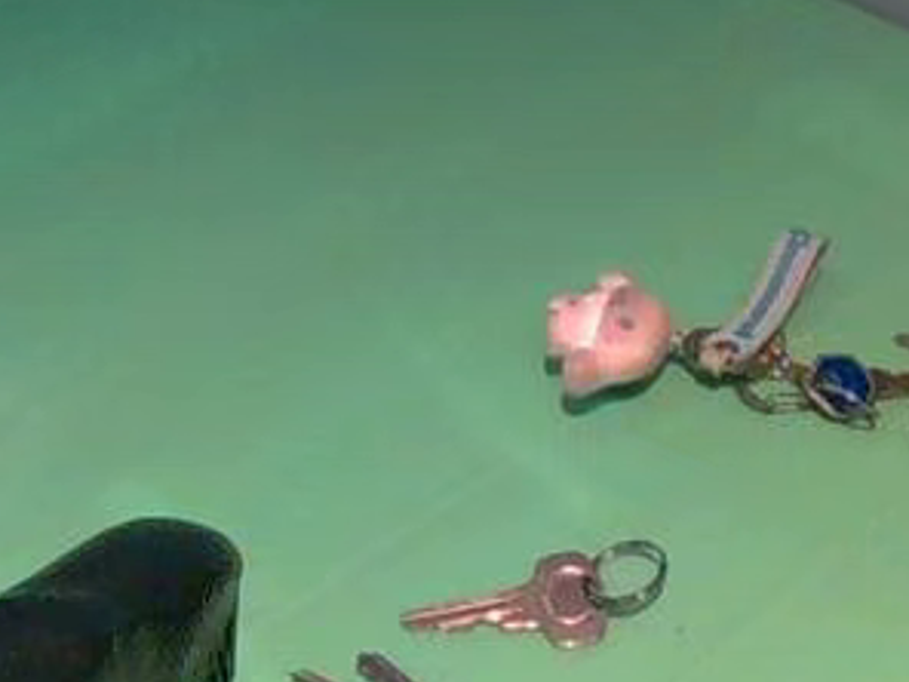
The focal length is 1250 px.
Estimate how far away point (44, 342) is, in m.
0.391
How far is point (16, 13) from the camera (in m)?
0.529
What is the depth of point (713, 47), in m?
0.504
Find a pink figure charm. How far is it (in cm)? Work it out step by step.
Pixel: (615, 327)
Edges: (550, 353), (669, 310)
Span in pixels = sqrt((669 - 550)^2 + (353 - 310)^2) = 127 px
Physical span ≈ 3.7 cm
Distance = focal length * physical span / span in pixels = 1250 * 3.7 / 127 = 36.4 cm
